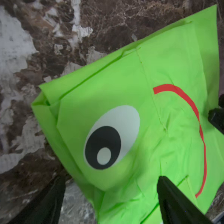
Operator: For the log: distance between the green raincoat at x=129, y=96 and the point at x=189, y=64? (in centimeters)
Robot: 8.5 cm
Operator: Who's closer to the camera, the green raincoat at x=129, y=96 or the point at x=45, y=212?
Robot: the point at x=45, y=212
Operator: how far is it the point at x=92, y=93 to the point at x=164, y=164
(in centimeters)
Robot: 10.3 cm
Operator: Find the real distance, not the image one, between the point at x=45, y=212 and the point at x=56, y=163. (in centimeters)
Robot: 3.6 cm
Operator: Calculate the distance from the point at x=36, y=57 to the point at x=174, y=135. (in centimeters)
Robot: 14.2 cm
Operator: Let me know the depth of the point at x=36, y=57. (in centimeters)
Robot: 8.8 cm
